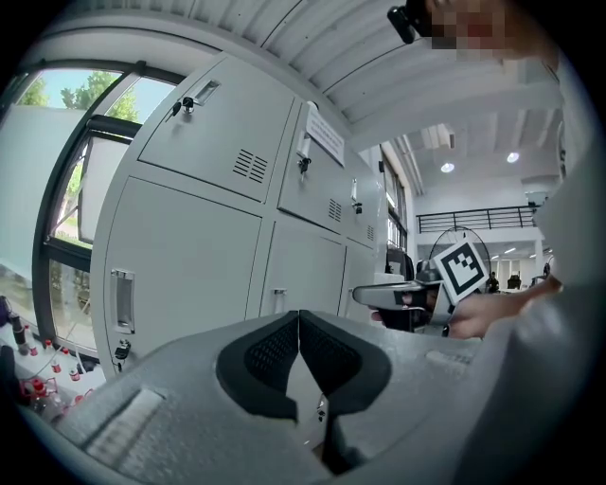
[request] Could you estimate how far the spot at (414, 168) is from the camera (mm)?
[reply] 4161 mm
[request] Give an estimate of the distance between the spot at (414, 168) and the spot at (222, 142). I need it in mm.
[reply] 6376 mm
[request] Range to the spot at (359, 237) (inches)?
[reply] 22 in
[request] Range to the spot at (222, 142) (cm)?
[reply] 24 cm
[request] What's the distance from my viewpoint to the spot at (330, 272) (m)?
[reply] 0.43 m
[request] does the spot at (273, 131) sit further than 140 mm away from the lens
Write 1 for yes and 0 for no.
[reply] 1
